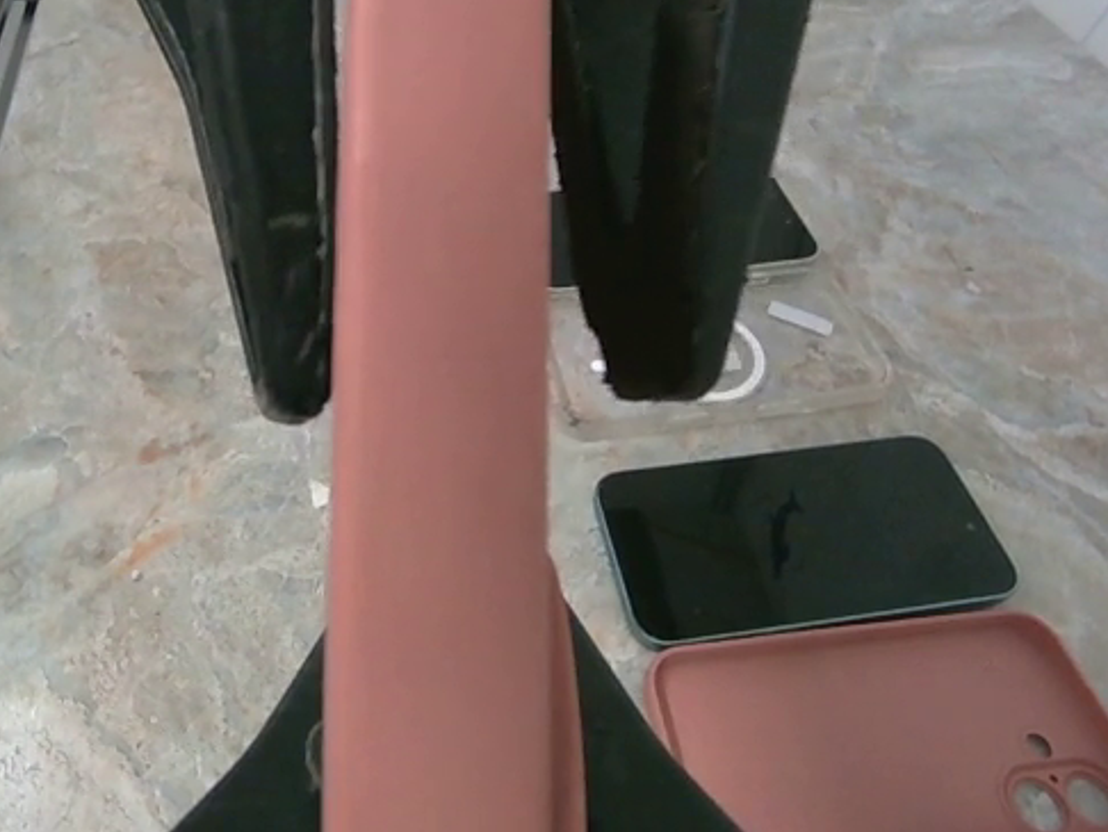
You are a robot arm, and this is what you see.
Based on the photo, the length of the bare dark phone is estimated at 5.8 inches.
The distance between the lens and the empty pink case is 11.6 inches.
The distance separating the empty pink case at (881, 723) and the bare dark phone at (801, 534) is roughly 2.7 inches.
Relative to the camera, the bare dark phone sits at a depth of 13.2 inches.
